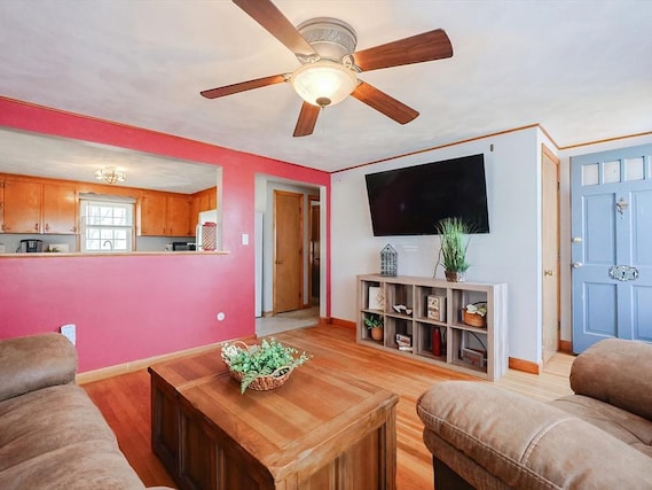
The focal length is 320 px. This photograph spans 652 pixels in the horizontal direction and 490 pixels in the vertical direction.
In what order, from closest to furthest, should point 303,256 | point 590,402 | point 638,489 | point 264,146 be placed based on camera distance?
point 638,489
point 590,402
point 264,146
point 303,256

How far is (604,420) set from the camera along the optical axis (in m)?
1.17

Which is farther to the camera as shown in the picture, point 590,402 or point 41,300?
point 41,300

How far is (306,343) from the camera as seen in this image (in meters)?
3.73

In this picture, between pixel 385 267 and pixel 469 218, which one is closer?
pixel 469 218

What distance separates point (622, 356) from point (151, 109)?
3252 millimetres

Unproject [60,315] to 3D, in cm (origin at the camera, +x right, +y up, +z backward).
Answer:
(-215, -56, -254)

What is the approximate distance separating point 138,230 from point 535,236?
240 inches

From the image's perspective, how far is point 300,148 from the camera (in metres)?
3.55

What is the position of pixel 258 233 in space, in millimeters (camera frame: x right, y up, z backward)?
(-1127, 190, -5283)

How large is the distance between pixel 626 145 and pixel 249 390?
414cm

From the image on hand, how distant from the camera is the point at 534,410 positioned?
816 mm

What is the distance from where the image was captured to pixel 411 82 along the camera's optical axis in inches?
83.7

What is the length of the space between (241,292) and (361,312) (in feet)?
4.69

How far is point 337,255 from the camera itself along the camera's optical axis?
4655 millimetres

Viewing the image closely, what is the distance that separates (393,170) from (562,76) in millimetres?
1852

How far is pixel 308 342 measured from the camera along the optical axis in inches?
149

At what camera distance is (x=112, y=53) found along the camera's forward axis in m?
1.79

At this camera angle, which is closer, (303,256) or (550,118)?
(550,118)

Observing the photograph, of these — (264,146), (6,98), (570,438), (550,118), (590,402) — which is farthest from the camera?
(264,146)

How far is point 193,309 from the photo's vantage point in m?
3.29

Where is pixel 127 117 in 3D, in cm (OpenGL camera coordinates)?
(-168, 107, -267)

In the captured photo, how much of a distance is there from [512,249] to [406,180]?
1.30 metres
